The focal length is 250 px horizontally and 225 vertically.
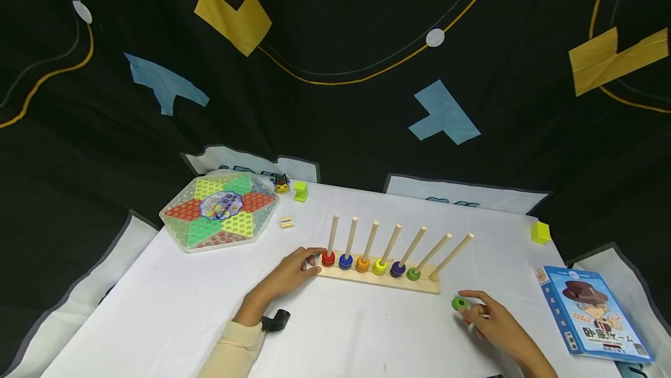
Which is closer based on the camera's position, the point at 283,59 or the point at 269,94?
the point at 283,59

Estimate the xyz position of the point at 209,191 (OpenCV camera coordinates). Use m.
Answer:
(-0.362, 0.009, 0.690)

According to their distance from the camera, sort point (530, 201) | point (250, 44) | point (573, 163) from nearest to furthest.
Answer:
point (250, 44) → point (573, 163) → point (530, 201)

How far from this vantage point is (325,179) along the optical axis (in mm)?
753

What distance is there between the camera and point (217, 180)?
72.3 cm

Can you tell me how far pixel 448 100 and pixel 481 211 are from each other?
422 mm

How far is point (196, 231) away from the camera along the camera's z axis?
1.986ft

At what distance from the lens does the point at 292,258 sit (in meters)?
0.535

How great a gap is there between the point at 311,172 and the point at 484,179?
459mm

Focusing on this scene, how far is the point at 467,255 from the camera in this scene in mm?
637

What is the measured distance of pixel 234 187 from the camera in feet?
2.319

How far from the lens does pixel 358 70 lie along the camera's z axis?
443mm

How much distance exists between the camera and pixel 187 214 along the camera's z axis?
24.83 inches

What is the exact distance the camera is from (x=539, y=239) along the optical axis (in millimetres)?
661

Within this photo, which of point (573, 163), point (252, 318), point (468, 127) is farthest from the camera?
point (573, 163)

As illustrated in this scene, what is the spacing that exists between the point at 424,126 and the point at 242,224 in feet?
1.613

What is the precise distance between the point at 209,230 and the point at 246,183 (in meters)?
0.176

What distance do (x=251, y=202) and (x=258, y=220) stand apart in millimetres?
67

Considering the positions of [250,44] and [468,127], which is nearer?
[250,44]

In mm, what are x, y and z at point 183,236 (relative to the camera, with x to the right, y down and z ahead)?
(-373, 125, 596)

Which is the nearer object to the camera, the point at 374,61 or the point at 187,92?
the point at 374,61

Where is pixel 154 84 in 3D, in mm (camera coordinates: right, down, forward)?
(-359, -221, 485)

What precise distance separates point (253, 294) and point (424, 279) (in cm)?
35.9
